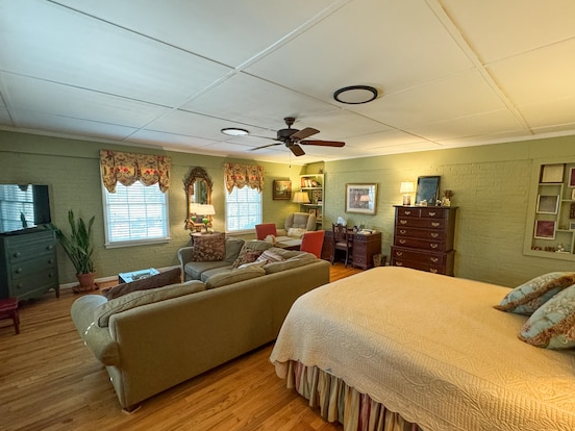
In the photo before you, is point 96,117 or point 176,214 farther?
point 176,214

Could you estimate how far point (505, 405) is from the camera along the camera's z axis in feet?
3.28

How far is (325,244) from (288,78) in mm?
4439

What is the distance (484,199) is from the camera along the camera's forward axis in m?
4.20

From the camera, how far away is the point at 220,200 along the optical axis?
598cm

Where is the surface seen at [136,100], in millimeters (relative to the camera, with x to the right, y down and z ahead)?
(-1456, -1111, 2655)

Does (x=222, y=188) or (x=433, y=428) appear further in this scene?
(x=222, y=188)

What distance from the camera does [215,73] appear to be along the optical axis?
2030mm

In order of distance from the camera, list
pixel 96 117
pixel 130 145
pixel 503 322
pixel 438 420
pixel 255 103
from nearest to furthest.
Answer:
pixel 438 420, pixel 503 322, pixel 255 103, pixel 96 117, pixel 130 145

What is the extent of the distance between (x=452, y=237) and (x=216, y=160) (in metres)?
4.91

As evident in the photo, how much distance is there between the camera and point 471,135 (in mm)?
3779

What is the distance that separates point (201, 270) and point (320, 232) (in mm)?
2169

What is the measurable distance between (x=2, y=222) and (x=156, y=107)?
269 cm

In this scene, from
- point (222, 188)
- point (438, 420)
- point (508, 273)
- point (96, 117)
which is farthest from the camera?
point (222, 188)

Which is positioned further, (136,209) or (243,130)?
(136,209)

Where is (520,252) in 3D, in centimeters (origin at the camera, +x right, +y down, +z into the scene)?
(358, 57, 387)

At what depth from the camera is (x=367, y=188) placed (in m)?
5.74

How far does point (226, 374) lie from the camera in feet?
7.37

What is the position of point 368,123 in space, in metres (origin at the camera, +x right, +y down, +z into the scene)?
(1.01, -1.13, 3.26)

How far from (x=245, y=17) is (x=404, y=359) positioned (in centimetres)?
195

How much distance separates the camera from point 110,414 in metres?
1.83

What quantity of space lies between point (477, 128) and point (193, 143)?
4332mm

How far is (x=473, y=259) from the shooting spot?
433cm
